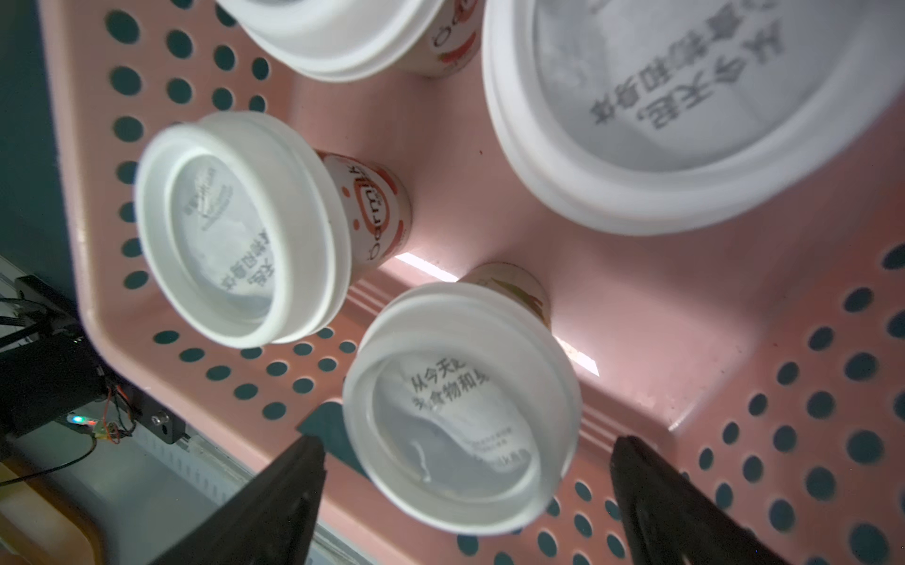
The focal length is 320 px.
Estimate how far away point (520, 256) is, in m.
0.151
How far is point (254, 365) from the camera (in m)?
0.144
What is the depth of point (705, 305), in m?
0.131
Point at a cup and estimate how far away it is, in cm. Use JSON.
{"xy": [440, 391], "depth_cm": 8.6}
